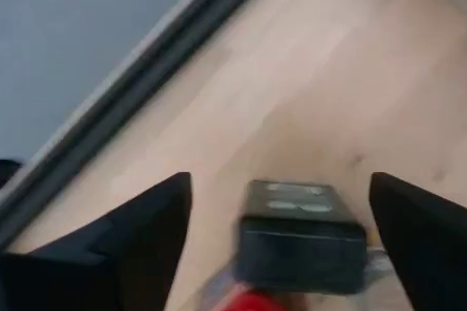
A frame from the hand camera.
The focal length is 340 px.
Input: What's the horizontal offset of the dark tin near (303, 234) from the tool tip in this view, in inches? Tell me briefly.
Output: Maybe 0.5 inches right.
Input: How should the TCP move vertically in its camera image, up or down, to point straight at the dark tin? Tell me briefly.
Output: The gripper should go down.
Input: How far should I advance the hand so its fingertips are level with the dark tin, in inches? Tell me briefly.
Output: The dark tin is 0.7 inches ahead.
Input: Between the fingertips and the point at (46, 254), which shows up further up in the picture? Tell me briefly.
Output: In the picture, the fingertips appear further up.
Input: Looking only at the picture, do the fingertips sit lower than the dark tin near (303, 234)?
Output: No.
